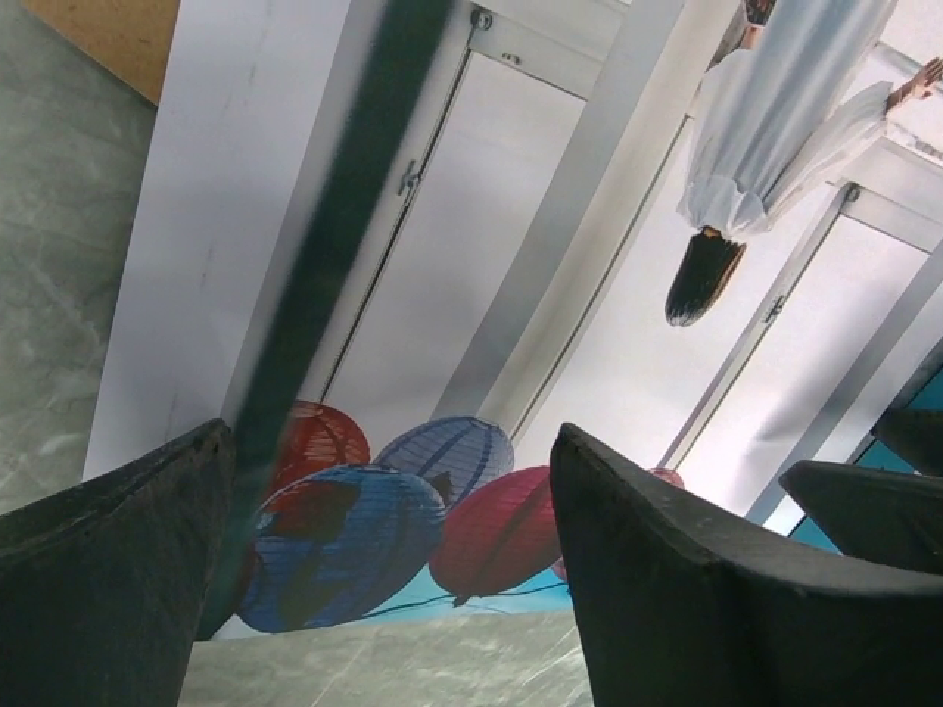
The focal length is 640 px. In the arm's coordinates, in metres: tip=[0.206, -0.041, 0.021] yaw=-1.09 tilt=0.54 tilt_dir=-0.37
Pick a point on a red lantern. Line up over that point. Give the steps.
Red lantern: at (323, 442)
Spot straight below the gripper: (365, 395)
Offset right in the image ≈ -0.012 m
Offset up in the image ≈ -0.013 m
Image right, in the arm's axes = (cos(yaw), sin(yaw)) = (cos(-1.09), sin(-1.09)) = (0.462, -0.887)
Image up, in the arm's axes = (-sin(yaw), cos(yaw)) = (0.887, 0.462)
Move = offset right · image right + offset up · image up = -0.012 · (0.462, -0.887) + (-0.013) · (0.887, 0.462) = (-0.017, 0.005) m
New position = tip + move = (0.206, -0.041) + (-0.017, 0.005) = (0.189, -0.036) m
Length of the move = √((-0.017)² + 0.005²) = 0.018 m
Lined up before moving (within 0.02 m)? 0.018 < 0.02, so yes
